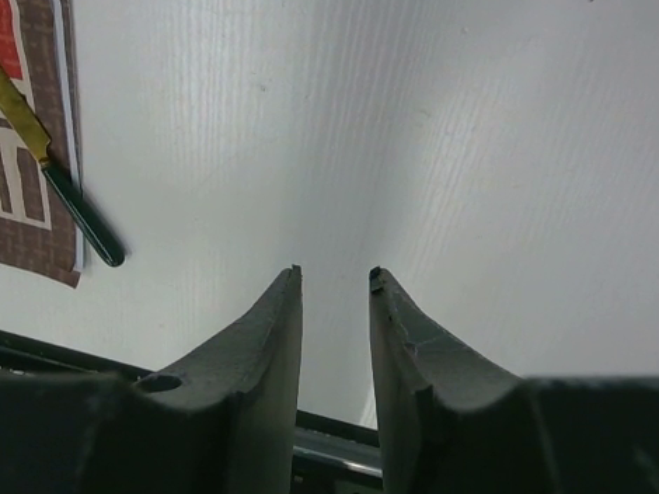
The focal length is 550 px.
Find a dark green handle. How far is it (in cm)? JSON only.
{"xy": [87, 219], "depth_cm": 36.4}
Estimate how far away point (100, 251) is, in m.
0.372
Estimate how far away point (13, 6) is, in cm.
30.4
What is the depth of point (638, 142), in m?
0.283
